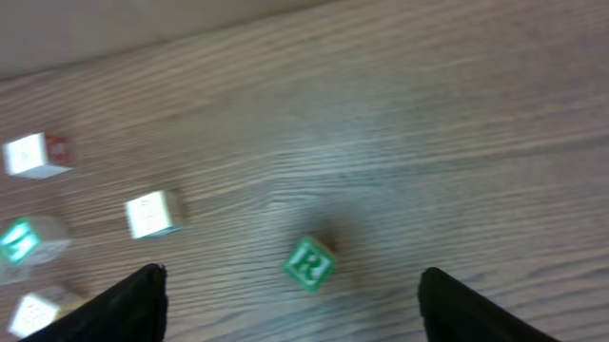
Operator: If a scanner swept across the photo starting from its left edge, which would it reach first, the green-faced cube at pixel (x=309, y=265) or the wooden cube at pixel (x=34, y=238)?
Robot: the wooden cube
Operator: Suppose something hits the white pineapple-picture cube at pixel (x=36, y=155) on the side next to the green-faced cube at pixel (x=309, y=265). Does the white pineapple-picture cube at pixel (x=36, y=155) move left or right in the image?
Robot: left
Operator: Which direction of camera yaw, left or right, would take the wooden cube at pixel (x=34, y=238) farther from the middle of the image?
Robot: right
